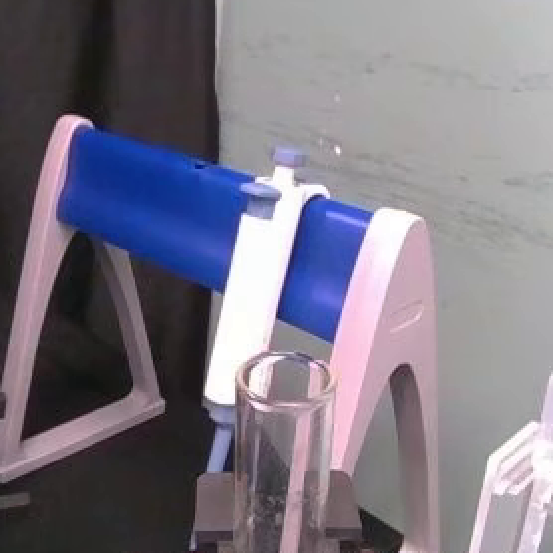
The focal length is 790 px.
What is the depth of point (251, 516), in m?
0.138
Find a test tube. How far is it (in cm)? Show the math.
Location: (283, 388)
Edge pixels: (235, 505), (325, 505)
Apparent size = 325 - 235 = 90 px
Real size: about 1.6 cm
Distance = focal length * real size / apparent size = 790 * 1.6 / 90 = 14.0 cm
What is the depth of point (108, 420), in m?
0.693
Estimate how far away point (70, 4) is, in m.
0.897
